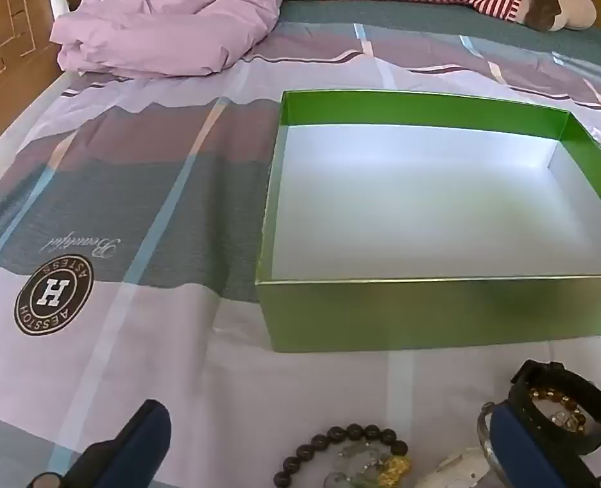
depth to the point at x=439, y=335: 218 millimeters.
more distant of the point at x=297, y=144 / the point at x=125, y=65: The point at x=125, y=65.
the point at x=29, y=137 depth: 498 millimeters.
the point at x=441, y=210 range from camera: 314 millimeters.
